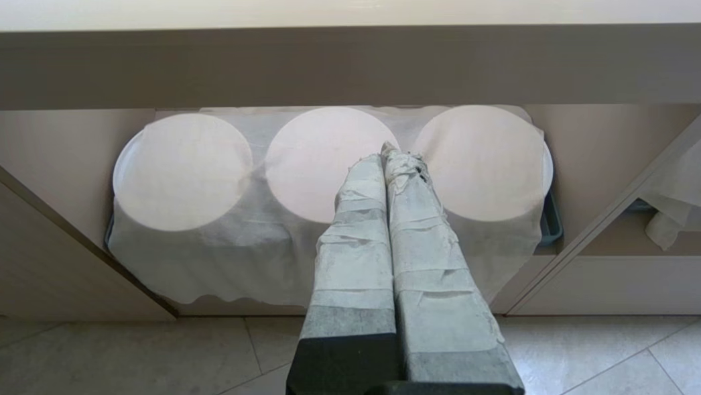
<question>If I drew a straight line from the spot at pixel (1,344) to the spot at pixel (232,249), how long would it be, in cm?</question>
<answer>82.9 cm.</answer>
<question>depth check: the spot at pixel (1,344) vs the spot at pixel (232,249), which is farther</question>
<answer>The spot at pixel (1,344).</answer>
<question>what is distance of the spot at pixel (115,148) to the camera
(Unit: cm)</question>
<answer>77.2 cm.</answer>
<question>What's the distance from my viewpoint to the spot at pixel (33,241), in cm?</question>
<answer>66.6 cm.</answer>
